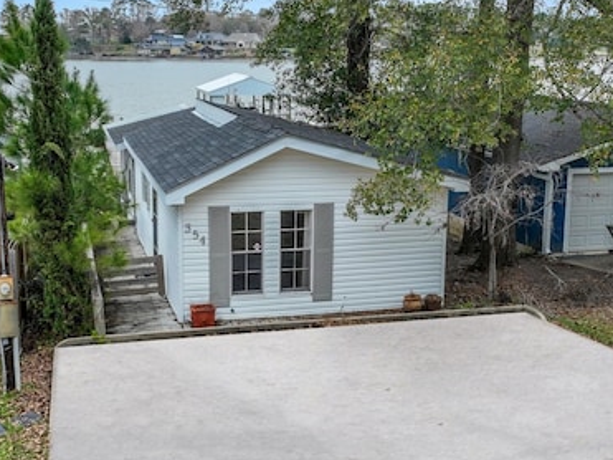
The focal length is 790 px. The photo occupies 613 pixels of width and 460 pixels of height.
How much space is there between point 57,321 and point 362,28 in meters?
9.55

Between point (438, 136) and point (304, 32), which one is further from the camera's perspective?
point (304, 32)

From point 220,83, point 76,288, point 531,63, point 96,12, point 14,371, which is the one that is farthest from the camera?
point 96,12

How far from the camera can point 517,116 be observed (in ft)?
48.7

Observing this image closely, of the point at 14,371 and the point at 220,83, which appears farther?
the point at 220,83

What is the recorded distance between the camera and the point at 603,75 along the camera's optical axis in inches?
513

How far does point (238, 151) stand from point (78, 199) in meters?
2.62

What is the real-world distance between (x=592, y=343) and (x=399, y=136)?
4.24 m

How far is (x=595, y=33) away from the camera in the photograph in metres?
12.7

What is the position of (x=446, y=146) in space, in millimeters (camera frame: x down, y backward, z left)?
(-1427, -13593, -2394)

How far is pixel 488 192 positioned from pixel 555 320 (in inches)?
95.2

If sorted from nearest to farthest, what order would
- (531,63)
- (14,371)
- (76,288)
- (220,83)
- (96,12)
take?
(14,371) → (76,288) → (531,63) → (220,83) → (96,12)

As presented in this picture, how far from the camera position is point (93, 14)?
4074 centimetres

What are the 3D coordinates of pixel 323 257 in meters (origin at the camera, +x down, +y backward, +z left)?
(0.45, -13.10, -0.27)

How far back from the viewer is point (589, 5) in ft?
45.3

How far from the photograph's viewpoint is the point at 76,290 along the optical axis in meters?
11.5

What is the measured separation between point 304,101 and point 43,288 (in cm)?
949

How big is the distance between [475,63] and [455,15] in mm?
1671

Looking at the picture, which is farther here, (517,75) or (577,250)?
(577,250)

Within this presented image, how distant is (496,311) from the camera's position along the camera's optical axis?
11971mm

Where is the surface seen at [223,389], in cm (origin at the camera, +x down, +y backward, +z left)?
(170, -851, 89)

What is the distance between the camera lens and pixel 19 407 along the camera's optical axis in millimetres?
9015

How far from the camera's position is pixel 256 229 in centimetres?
1282
